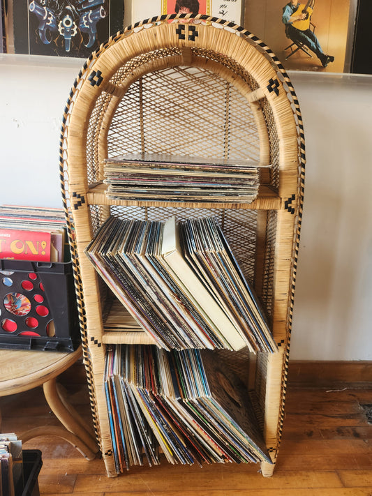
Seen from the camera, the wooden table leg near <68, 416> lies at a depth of 131 cm.
